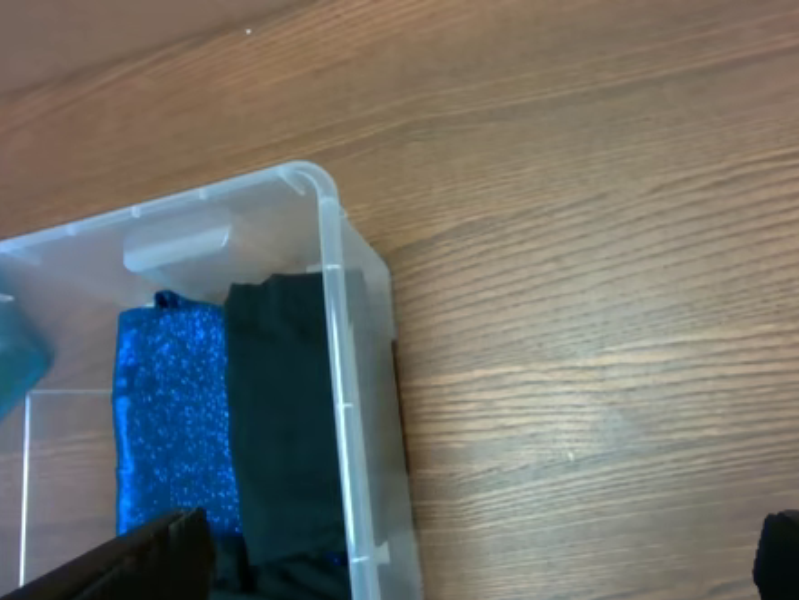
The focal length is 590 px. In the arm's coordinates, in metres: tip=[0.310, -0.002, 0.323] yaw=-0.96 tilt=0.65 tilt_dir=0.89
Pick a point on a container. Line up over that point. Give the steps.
Container: pixel (258, 225)
Where the gripper would land: (582, 462)
Error right in the image ≈ -0.211 m
Error up in the image ≈ 0.159 m
Image right, in the arm's axes = (cos(yaw), sin(yaw)) = (cos(-0.96), sin(-0.96)) = (0.574, -0.819)
Image up, in the arm's axes = (-sin(yaw), cos(yaw)) = (0.819, 0.574)
Move = error right × image right + error up × image up = -0.211 × (0.574, -0.819) + 0.159 × (0.819, 0.574) = (0.009, 0.264) m
Goal = tip + move = (0.310, -0.002) + (0.009, 0.264) = (0.319, 0.262) m
Length of the move = √(0.009² + 0.264²) = 0.264 m
Lined up before the move (within 0.02 m)? 0.264 ≥ 0.02, so no
